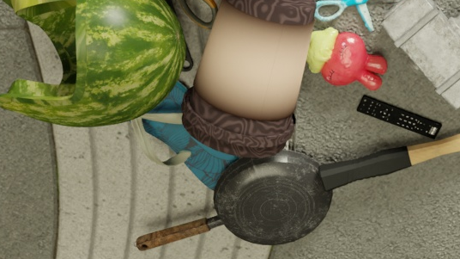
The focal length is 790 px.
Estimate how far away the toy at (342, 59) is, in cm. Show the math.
Edges: (308, 51), (386, 69)
Actual size: about 12.5 cm
Size in the image = sqrt((386 - 308)^2 + (69 - 51)^2) = 80 px
Depth = focal length * actual size / size in the image = 790 * 12.5 / 80 = 123.4 cm
